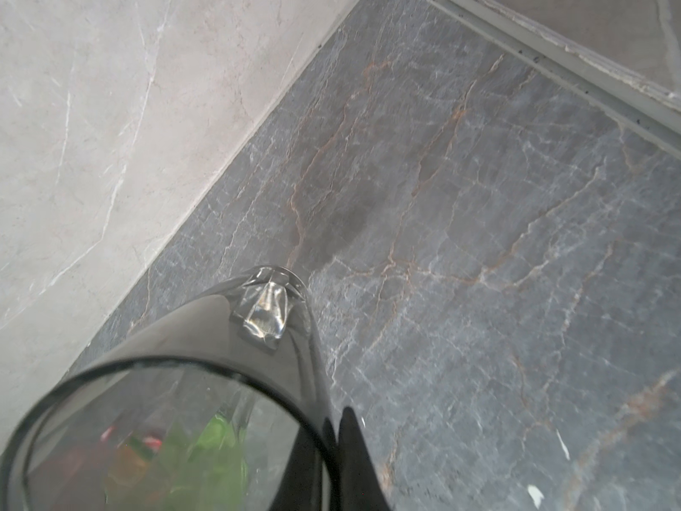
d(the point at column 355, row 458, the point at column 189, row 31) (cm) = 33.0
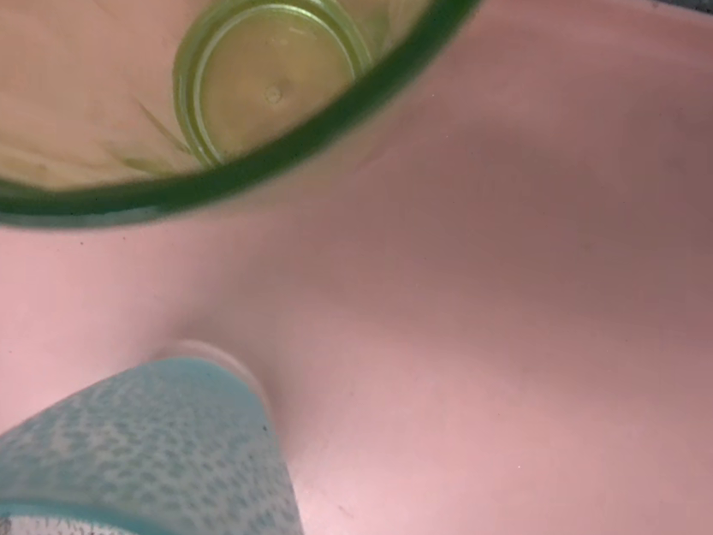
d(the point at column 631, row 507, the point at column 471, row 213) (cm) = 10.4
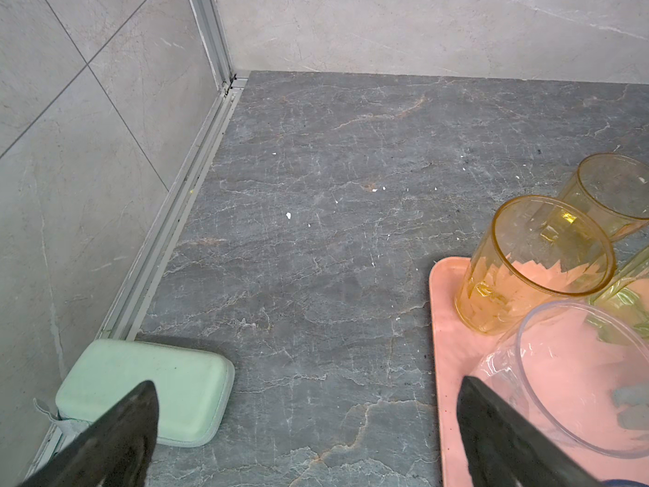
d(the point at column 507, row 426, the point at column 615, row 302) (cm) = 38.3
